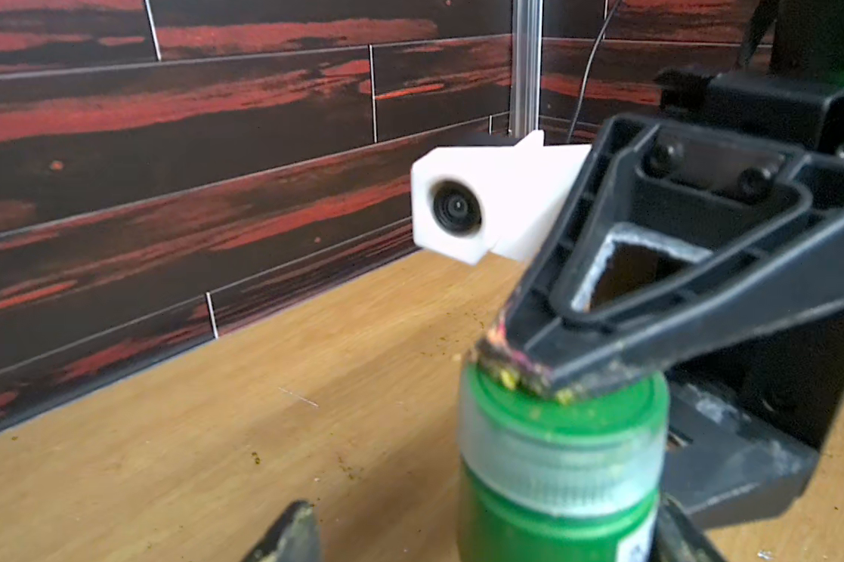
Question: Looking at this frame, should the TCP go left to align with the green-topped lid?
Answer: No

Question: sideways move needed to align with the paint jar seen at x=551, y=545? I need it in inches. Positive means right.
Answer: 0.5

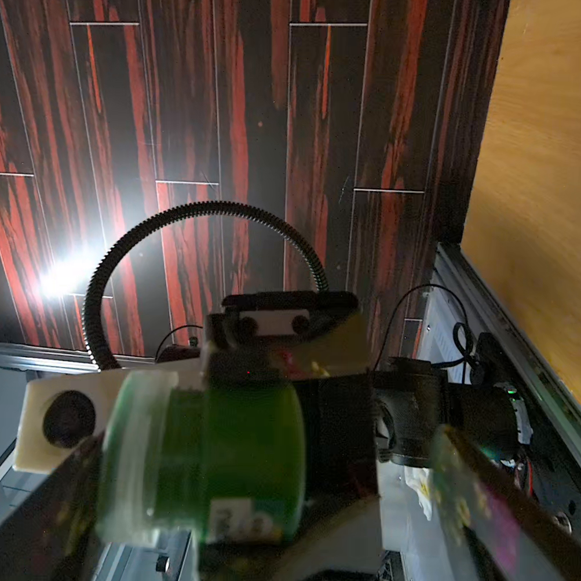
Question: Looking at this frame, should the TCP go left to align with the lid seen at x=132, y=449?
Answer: Yes

